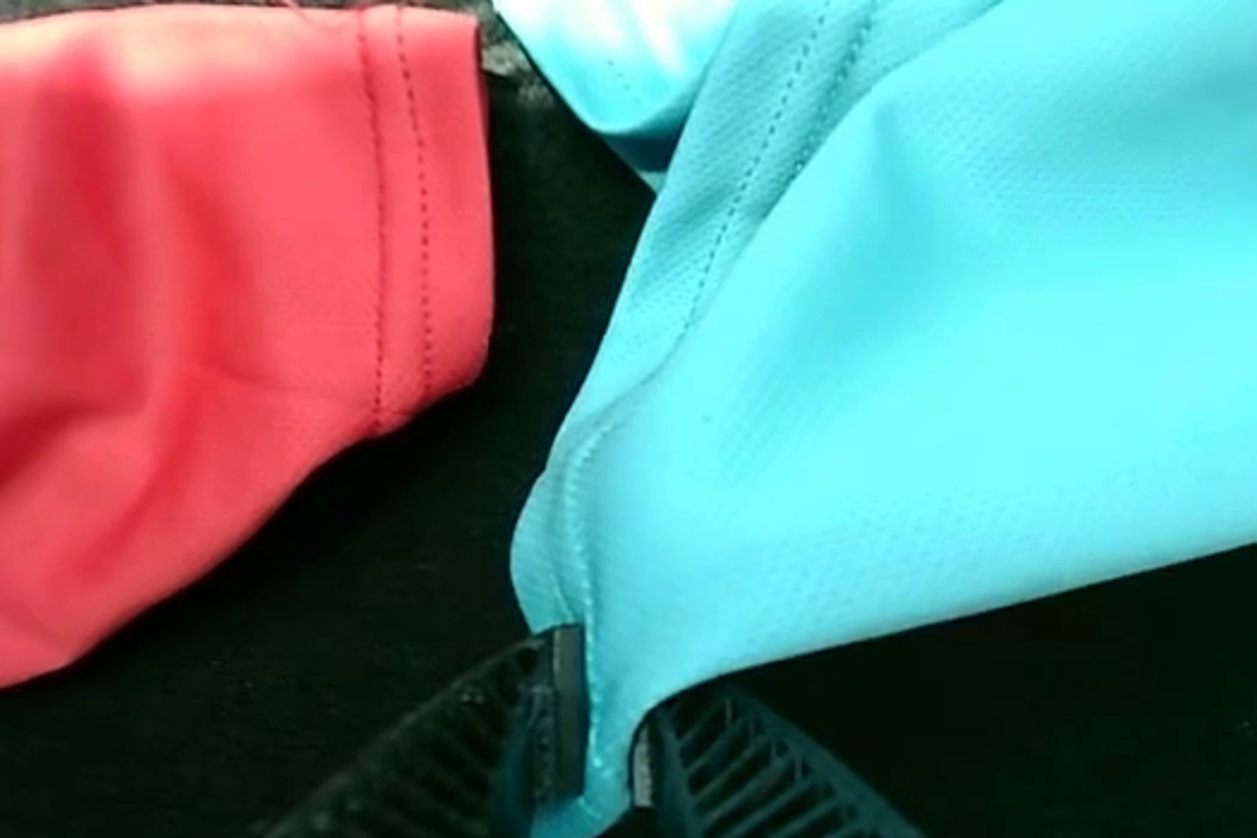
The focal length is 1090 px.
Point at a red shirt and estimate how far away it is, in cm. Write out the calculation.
Location: (166, 314)
Edge pixels: (222, 5), (222, 559)
Apparent size = 559 - 5 = 554 px
Real size ≈ 8.8 cm
Depth = focal length · real size / apparent size = 1090 · 8.8 / 554 = 17.3 cm
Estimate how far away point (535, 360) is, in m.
0.191
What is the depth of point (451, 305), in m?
0.172
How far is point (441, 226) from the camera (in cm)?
16.9
